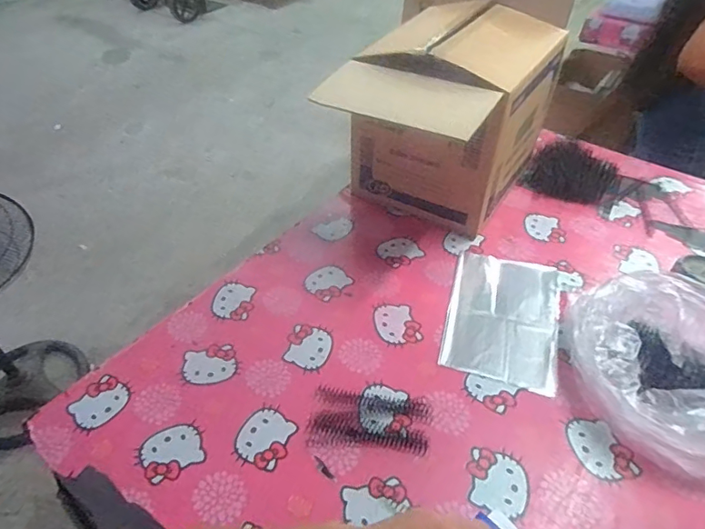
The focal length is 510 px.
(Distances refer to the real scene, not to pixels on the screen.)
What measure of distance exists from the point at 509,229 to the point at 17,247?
1.31 m

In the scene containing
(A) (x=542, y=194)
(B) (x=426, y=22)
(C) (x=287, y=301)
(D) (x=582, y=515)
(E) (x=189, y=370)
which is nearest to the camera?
(D) (x=582, y=515)

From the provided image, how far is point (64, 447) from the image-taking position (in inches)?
26.91

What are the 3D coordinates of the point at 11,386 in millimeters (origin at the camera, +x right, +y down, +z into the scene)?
(-1267, 453, 1800)

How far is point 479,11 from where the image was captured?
38.42 inches

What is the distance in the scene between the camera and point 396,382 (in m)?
0.78

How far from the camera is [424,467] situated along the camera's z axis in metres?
0.69

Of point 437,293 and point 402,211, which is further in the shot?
point 402,211

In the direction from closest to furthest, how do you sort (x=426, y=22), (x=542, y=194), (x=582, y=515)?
(x=582, y=515) < (x=426, y=22) < (x=542, y=194)

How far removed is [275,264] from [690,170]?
131.8 centimetres

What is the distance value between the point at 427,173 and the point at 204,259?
165.0 centimetres

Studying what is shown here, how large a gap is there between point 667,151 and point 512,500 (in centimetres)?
130.9

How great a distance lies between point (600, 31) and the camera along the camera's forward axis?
1.97 metres

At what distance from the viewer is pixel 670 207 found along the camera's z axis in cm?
109.8

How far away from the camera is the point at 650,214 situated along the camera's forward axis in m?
1.08

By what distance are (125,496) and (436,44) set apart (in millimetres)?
818

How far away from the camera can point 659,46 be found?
148.5 centimetres

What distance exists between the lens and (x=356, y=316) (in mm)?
868

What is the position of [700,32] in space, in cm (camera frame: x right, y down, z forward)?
(83.9, -56.5, 128.5)

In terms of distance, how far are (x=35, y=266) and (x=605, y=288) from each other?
2.35 meters

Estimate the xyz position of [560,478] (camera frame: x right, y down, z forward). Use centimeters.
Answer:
(26.1, 27.1, 68.1)

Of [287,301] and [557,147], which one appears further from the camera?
[557,147]

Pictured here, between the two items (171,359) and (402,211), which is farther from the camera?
(402,211)
